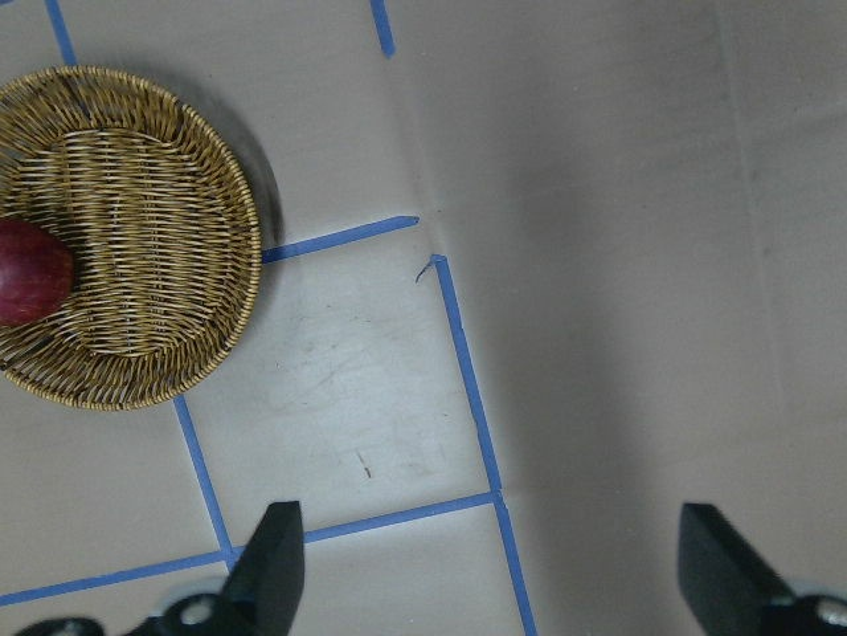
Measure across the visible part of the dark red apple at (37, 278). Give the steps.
True size ≈ 6.8 cm
Opposite edges: (37, 227), (37, 319)
Apparent size = 319 - 227 = 92 px
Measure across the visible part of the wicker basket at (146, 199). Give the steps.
True size ≈ 24.3 cm
Opposite edges: (131, 74), (131, 408)
Apparent size = 408 - 74 = 334 px
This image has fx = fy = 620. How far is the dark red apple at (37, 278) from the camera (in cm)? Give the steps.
Depth = focal length × true size / apparent size = 620 × 6.8 / 92 = 45.8 cm
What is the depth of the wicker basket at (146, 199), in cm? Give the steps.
Depth = focal length × true size / apparent size = 620 × 24.3 / 334 = 45.1 cm
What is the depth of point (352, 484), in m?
0.52
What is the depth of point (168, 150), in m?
0.47
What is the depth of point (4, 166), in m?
0.47
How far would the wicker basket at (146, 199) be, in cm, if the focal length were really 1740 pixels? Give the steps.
Depth = focal length × true size / apparent size = 1740 × 24.3 / 334 = 126.6 cm
